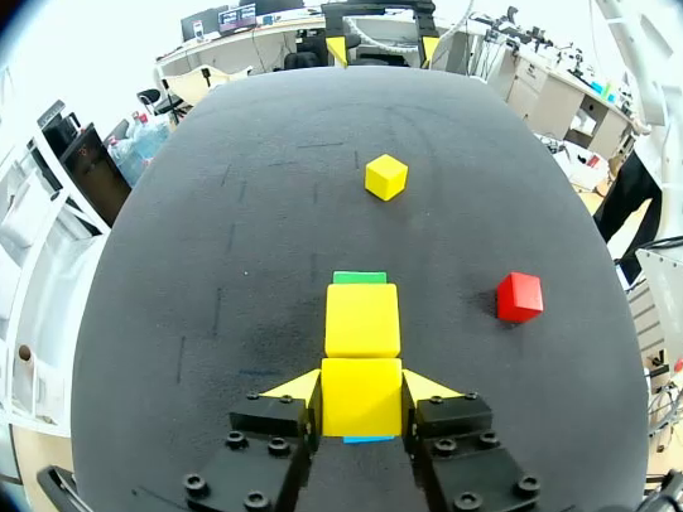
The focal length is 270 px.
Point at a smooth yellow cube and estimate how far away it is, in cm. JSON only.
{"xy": [361, 310], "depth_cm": 10.8}
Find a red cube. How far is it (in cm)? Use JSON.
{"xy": [520, 289], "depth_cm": 18.4}
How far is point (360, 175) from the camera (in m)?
0.283
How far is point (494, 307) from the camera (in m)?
0.209
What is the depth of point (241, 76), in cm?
130.5
